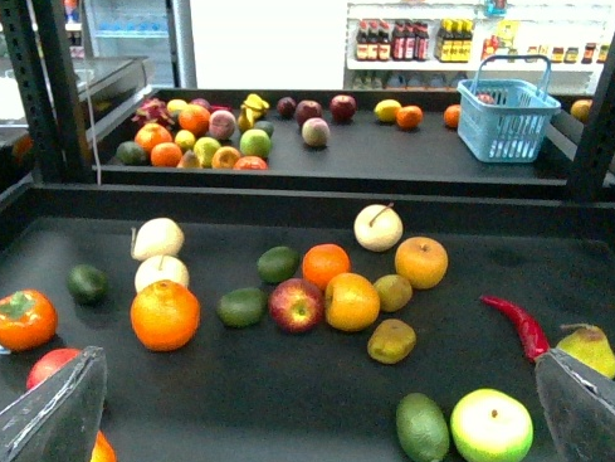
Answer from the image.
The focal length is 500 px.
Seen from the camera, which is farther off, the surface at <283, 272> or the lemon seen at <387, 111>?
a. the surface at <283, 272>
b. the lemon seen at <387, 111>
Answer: b.
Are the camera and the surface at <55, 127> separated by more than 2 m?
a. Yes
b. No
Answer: b.
